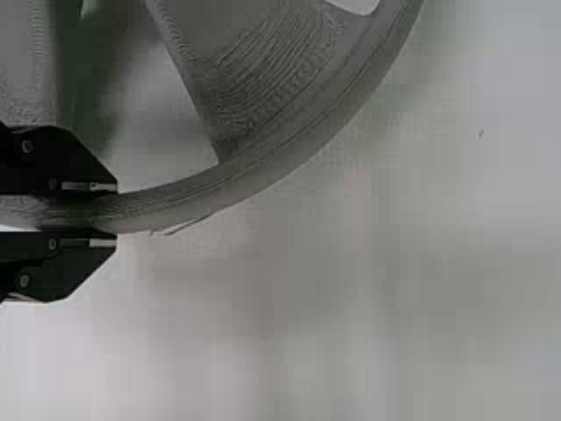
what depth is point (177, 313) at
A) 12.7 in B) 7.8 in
B
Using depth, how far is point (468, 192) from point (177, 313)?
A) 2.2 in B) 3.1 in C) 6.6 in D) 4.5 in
C
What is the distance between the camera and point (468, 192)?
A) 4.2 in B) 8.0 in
B
